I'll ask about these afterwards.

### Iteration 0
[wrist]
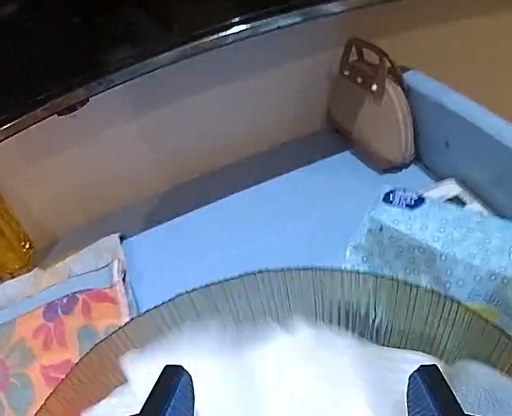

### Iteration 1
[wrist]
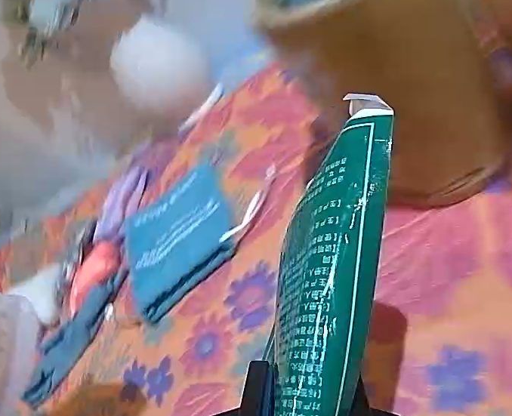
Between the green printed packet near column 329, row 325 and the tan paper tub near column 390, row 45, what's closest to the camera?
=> The green printed packet.
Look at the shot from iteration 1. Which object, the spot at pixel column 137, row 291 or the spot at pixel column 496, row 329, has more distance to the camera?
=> The spot at pixel column 137, row 291.
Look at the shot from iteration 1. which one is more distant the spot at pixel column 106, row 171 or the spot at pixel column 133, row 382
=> The spot at pixel column 106, row 171.
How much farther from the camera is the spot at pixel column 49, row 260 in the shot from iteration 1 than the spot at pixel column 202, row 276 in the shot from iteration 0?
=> 164 mm.
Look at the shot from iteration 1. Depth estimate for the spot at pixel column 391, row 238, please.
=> 227 mm.
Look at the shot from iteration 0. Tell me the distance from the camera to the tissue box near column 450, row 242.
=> 242 mm.
